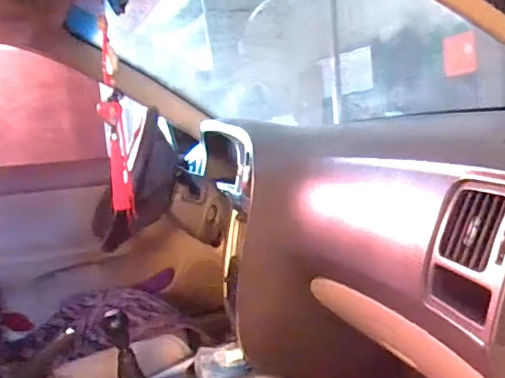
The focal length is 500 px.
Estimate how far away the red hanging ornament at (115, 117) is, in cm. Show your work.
Opposite edges: (99, 15), (128, 221)
Physical size ≈ 38.8 cm
Size in pixels = sqrt((128 - 99)^2 + (221 - 15)^2) = 208 px
Depth = focal length * physical size / size in pixels = 500 * 38.8 / 208 = 93.3 cm
